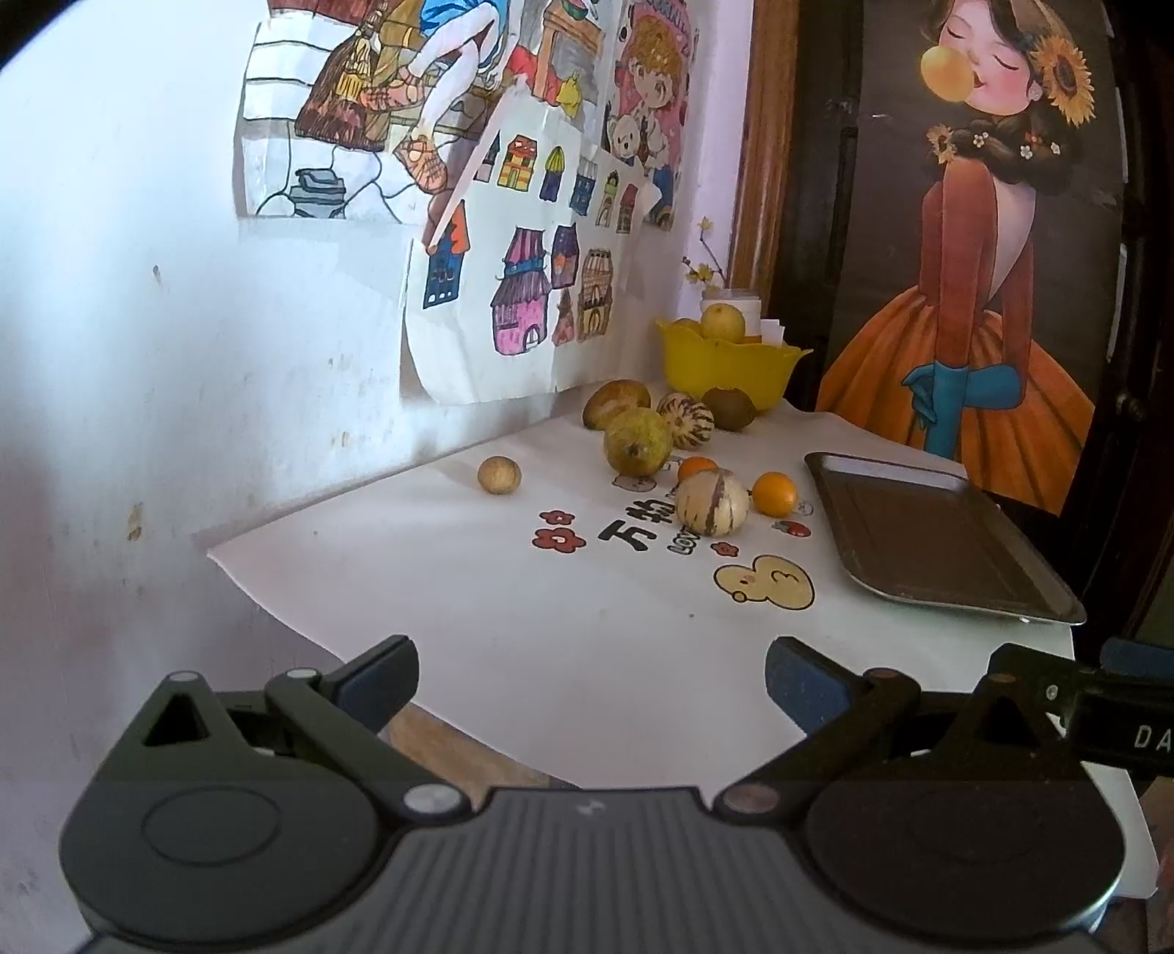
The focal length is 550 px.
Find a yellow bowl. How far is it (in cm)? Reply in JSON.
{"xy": [698, 362], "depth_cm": 64.9}
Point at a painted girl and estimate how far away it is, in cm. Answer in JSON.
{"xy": [947, 376], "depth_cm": 83.6}
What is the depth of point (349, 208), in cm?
26.1
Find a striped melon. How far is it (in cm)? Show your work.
Position in the image: (711, 498)
Edge pixels: (676, 503), (750, 503)
Apparent size = 750 − 676 = 74 px
Real size ≈ 4.8 cm
Depth = focal length × real size ÷ apparent size = 550 × 4.8 ÷ 74 = 35.7 cm
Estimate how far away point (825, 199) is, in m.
0.82
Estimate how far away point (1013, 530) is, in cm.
37.8
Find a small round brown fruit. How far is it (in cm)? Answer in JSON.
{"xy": [499, 475], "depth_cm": 35.4}
